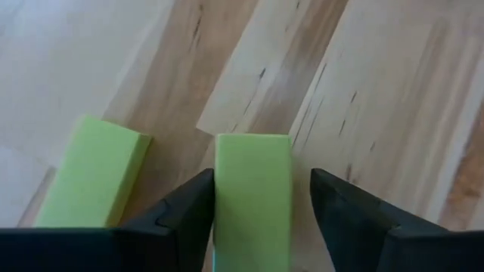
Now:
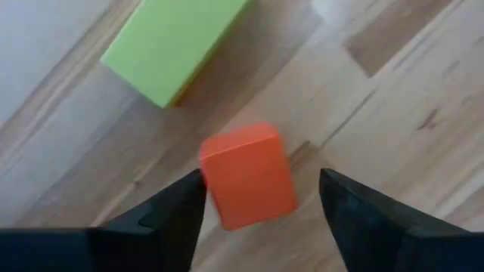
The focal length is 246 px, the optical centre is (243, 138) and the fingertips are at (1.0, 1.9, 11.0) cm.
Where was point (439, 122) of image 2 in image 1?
[359, 174]
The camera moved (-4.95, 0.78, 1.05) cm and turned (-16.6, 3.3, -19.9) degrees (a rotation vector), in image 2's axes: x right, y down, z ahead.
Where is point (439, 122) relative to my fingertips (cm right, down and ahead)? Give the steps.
Same point in image 1: (359, 174)
Lens distortion: small
Without the rotation = (359, 174) rotated by (16.6, -3.3, 19.9) degrees = (334, 137)
Shift in x = 334 - 439 = -105 px
Pixels from centre = 334 - 243 = 91 px
Depth = (focal length · move right - pixels from centre · move ahead) / shift = (246 · (-4.95) - 91 · 1.05) / (-105) = (-1217.7 - 95.55) / (-105) = -1313.25 / (-105) = 12.5 cm
Right of the camera ≈ 10.1 cm
Down from the camera ≈ -0.8 cm
Offset = (right, down, depth) - fingertips = (10.1, -0.8, 12.5) - (1.0, 1.9, 11.0) = (9.1, -2.7, 1.5) cm
Between the fingers? no
